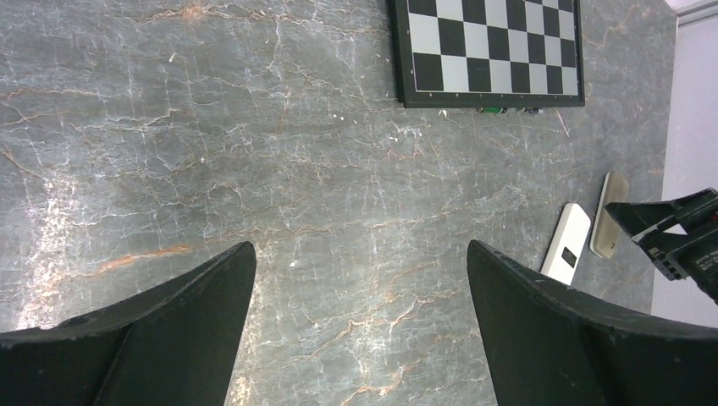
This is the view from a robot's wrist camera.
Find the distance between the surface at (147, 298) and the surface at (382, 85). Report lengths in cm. 29.2
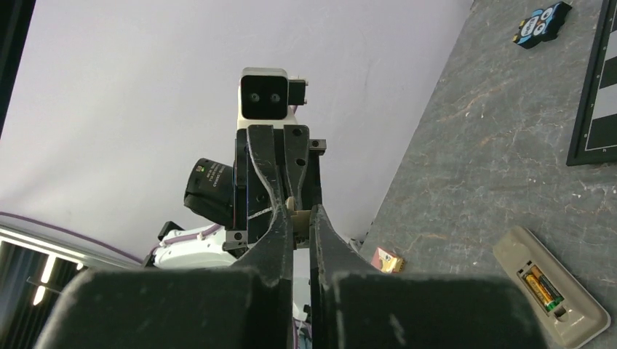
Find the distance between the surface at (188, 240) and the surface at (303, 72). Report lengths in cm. 51.1
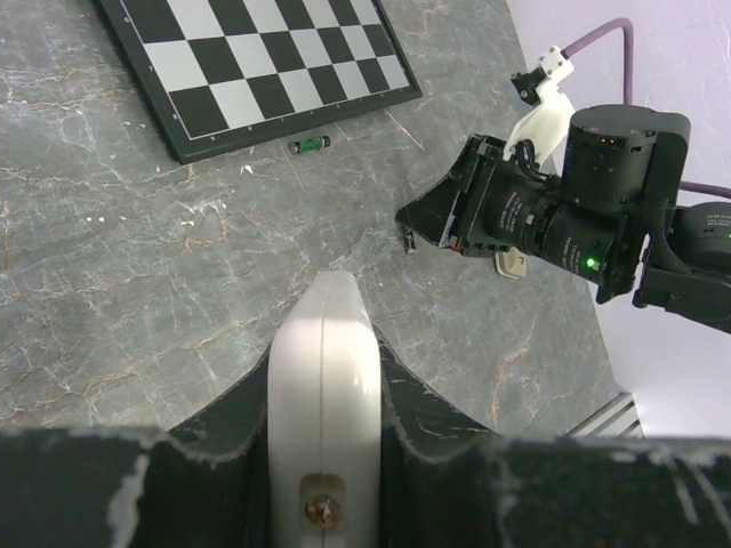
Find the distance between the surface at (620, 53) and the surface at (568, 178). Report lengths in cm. 56.0
